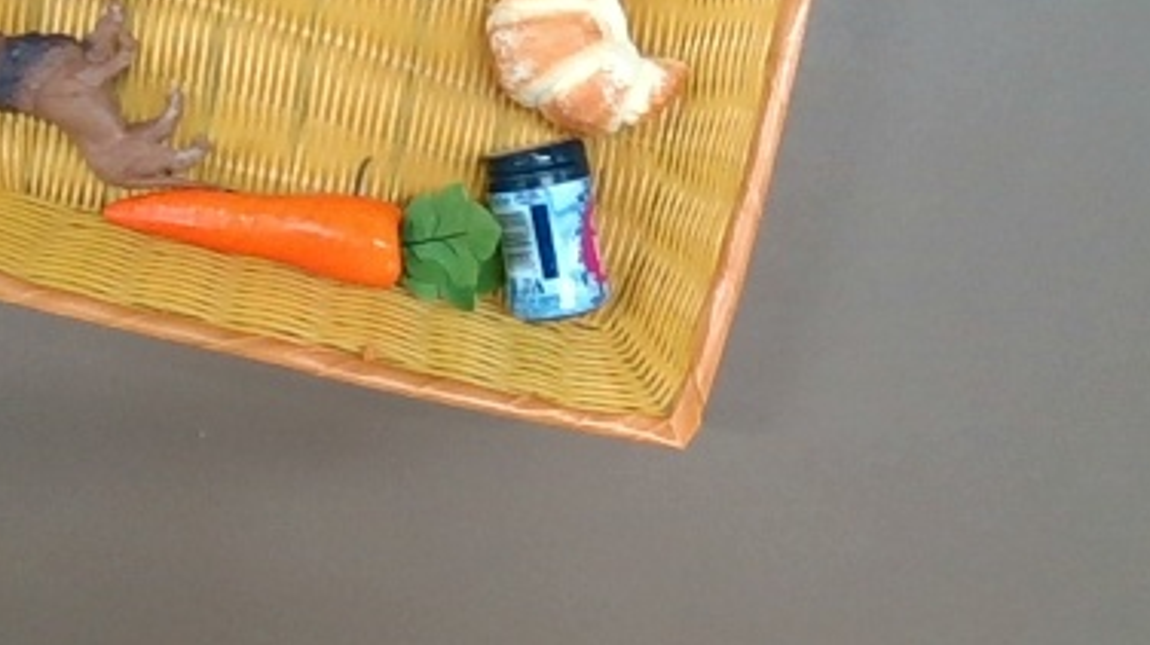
The orange carrot at (337, 236) stays where it is. Does the can at (542, 184) need to be moved left or right to reach it?
[a] right
[b] left
=> [b] left
Fingers open to 9.2 centimetres. Is the can at (542, 184) narrow enough for them?
[a] No
[b] Yes
=> [b] Yes
